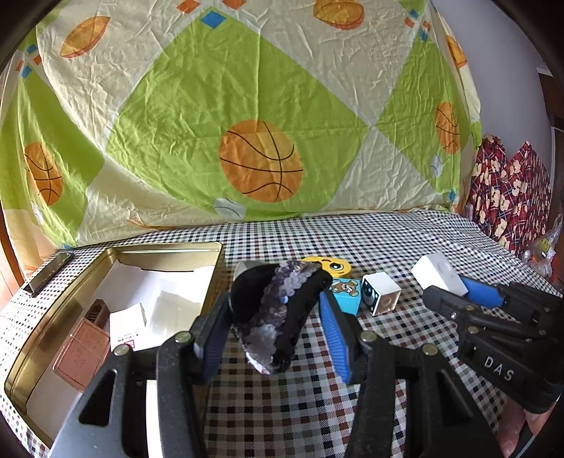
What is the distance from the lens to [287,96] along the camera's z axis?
32.5 centimetres

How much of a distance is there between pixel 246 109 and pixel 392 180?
0.358m

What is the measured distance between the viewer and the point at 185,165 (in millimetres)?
345

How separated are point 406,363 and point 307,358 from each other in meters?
0.126

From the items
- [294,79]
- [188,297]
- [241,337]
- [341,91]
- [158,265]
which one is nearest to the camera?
[241,337]

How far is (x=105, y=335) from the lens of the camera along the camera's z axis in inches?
5.73

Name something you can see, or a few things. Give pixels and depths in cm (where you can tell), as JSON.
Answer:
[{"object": "gold tin", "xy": [46, 328]}, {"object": "pink box", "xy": [83, 354]}, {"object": "white eye block", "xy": [381, 294], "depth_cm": 19.9}, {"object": "black sequined hair clip", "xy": [279, 310], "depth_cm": 10.9}]

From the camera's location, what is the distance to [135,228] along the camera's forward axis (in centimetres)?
39.1

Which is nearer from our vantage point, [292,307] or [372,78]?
[292,307]

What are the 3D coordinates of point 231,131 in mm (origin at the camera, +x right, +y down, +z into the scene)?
(-77, -190, 335)

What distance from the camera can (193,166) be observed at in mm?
349

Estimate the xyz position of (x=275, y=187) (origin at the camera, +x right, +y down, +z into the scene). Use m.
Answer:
(-0.001, -0.099, 0.398)

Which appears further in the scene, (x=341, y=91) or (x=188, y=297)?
(x=341, y=91)

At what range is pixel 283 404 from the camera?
130 millimetres

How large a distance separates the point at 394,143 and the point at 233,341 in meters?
0.500

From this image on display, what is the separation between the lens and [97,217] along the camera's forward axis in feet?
1.132

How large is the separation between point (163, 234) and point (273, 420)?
0.402m

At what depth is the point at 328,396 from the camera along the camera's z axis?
0.134 m
